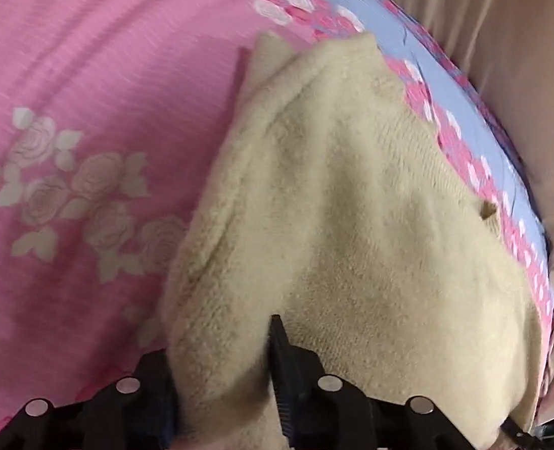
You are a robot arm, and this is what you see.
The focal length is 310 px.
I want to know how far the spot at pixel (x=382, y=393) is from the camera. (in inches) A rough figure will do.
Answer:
6 inches
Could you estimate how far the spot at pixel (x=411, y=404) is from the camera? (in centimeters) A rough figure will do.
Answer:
7 centimeters
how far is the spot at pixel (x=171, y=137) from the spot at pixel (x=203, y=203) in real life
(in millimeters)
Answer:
56 millimeters
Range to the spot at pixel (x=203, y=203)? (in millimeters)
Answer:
104 millimeters
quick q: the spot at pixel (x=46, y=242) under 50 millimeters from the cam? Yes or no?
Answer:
no
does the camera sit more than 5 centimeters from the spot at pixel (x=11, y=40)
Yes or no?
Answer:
yes
